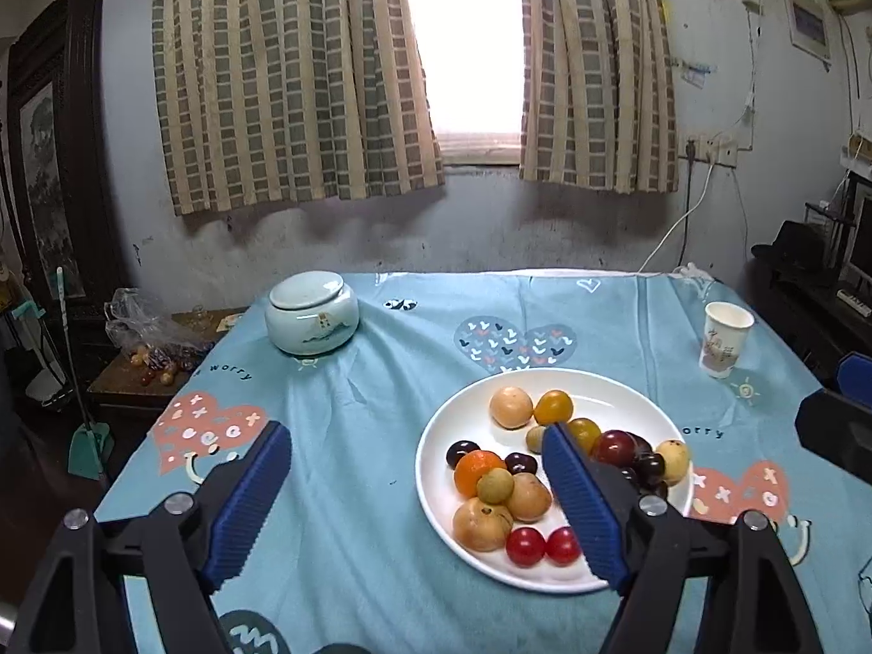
I need the width of the pale green lidded ceramic jar at pixel <311, 313>. In cm, please.
Around 13.5 centimeters, I'd say.
Distance, the white plate at pixel <447, 420> to the paper cup at pixel <723, 338>, in cm?
~36.1 centimeters
